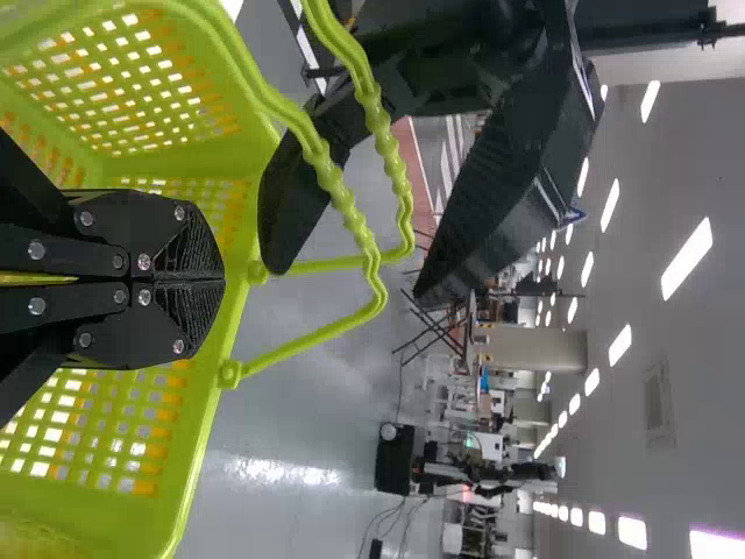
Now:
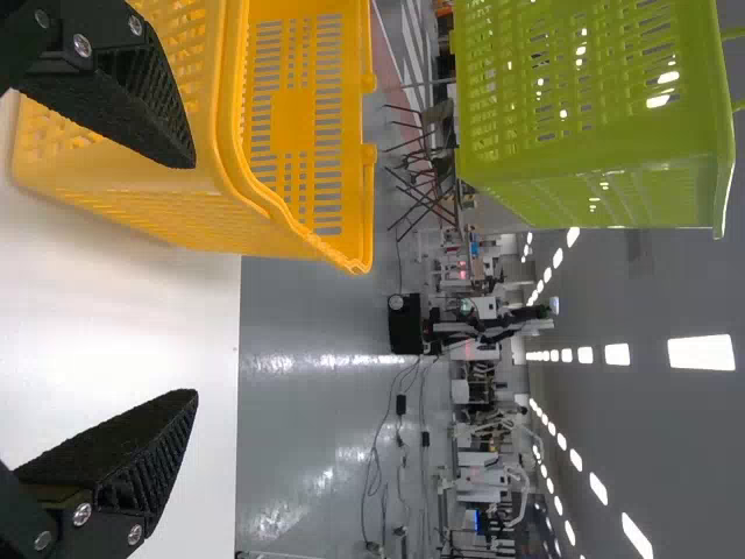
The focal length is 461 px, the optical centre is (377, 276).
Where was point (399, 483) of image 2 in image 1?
out of view
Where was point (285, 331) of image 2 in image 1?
[246, 458]
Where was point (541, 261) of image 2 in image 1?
[558, 403]
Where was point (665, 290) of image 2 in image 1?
[687, 469]
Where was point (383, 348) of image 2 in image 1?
[365, 482]
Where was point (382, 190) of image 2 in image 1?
[393, 311]
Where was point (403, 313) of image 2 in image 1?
[394, 446]
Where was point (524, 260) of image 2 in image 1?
[540, 398]
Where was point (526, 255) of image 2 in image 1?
[543, 393]
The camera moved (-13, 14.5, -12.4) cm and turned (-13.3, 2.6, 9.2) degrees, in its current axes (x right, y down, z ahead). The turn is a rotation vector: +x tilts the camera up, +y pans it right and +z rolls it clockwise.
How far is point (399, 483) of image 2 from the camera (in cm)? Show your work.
In image 1: out of view, so can't triangulate
Estimated depth ≈ 450.9 cm
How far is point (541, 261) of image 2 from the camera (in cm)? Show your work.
In image 1: (558, 403)
Lens distortion: small
With the camera's turn undone = (558, 403) rotated by (13.3, -2.6, -9.2) degrees = (538, 265)
Shift in y = 265 - 261 = 4 px, too small to triangulate
Estimated depth ≈ 802.9 cm
